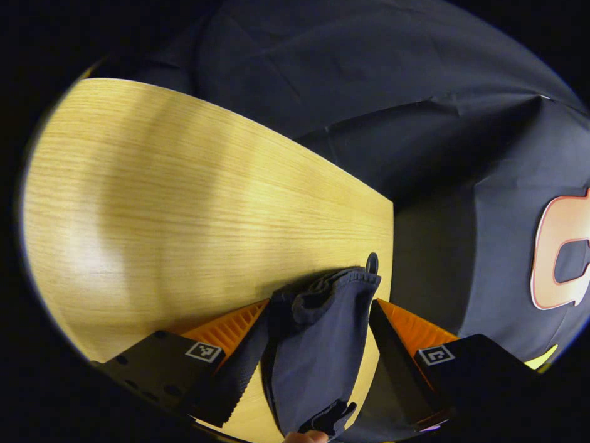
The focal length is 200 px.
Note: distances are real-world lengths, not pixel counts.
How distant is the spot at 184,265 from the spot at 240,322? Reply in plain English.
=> My estimate is 2 inches.
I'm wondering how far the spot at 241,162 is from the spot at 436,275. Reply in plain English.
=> Approximately 15 inches.
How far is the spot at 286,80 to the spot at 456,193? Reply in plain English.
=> I'd say 17 inches.
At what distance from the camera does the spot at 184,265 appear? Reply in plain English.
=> That's 4 inches.
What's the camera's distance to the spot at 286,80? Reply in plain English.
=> Around 14 inches.
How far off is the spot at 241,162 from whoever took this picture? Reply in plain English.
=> Depth: 5 inches.
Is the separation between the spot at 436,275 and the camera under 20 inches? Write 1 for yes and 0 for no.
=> 1
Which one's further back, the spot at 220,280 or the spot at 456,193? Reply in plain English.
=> The spot at 456,193 is deeper.
